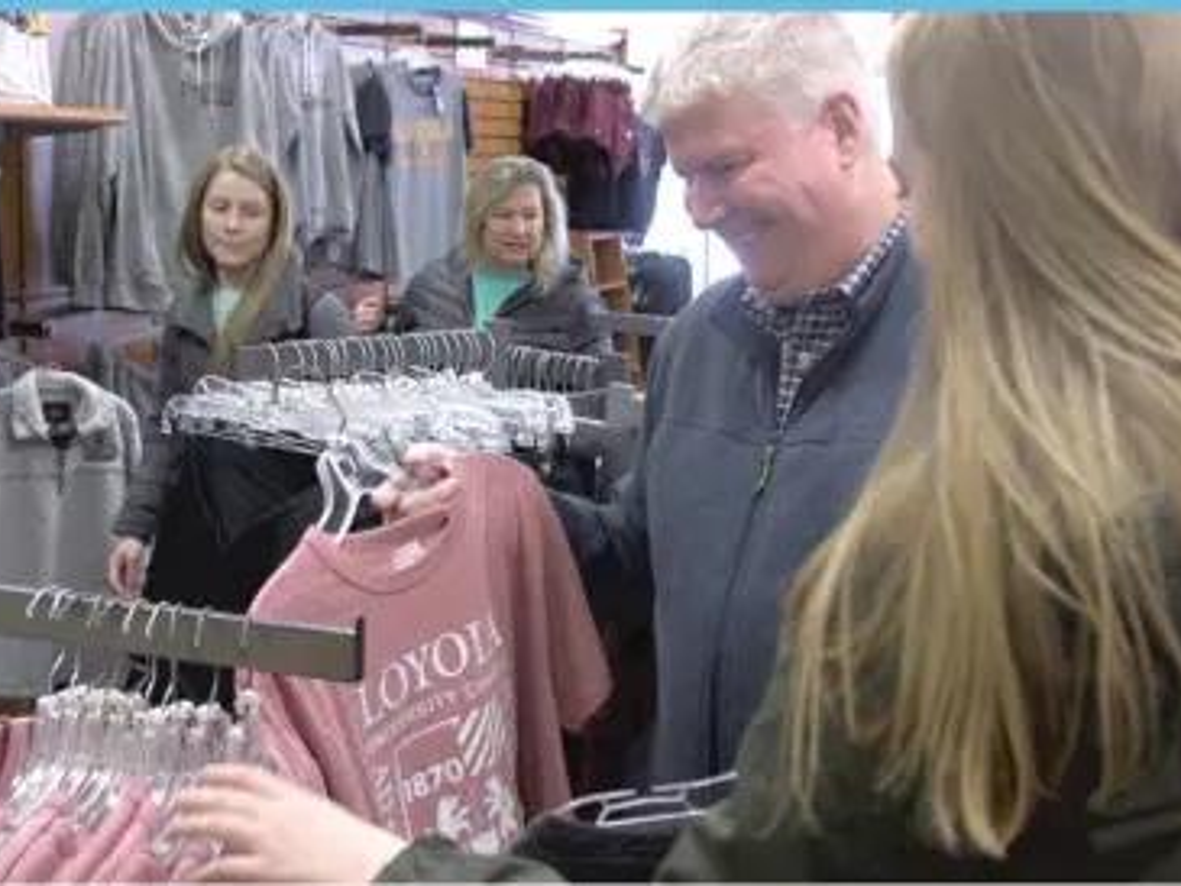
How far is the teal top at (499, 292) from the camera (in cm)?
230.9
